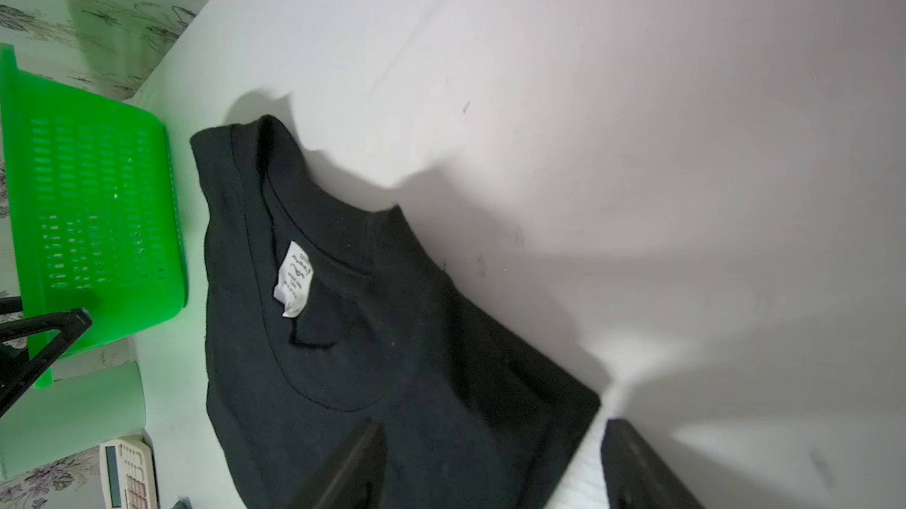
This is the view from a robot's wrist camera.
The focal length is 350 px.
In image space, the end effector points at the green basket at (86, 149) after moving up.
From the fingertips, the distance to the sticker at (296, 269) comes to 13.4 cm.
The left/right gap between the gripper fingers and the black t-shirt at (391, 352) measures 3.7 cm to the left.
The black t-shirt at (391, 352) lies ahead of the gripper tips, along the gripper axis, by 3.8 cm.
Only counting the approach direction, the green basket at (86, 149) is forward of the fingertip plane by 22.6 cm.
